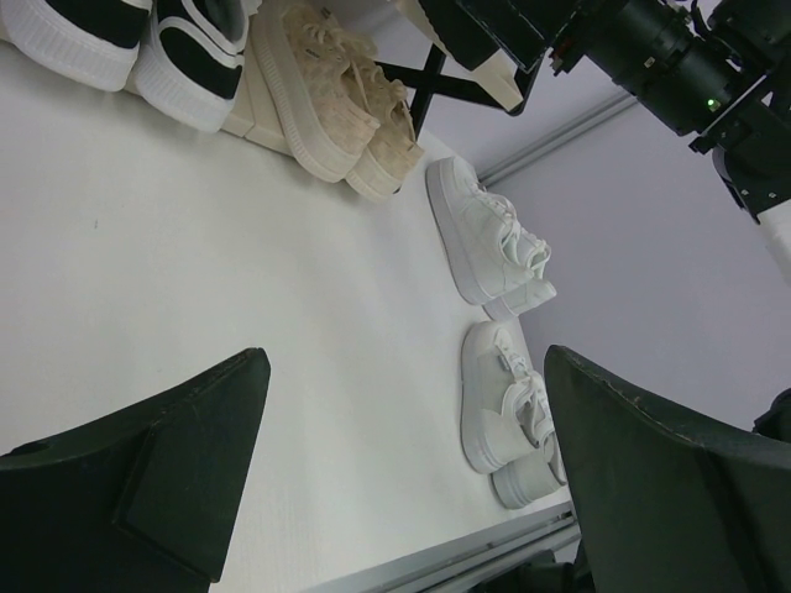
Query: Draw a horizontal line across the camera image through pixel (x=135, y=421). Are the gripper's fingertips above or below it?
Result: Above.
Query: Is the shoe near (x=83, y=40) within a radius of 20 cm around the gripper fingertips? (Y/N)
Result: N.
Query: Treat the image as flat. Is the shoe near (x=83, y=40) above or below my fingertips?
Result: Above.
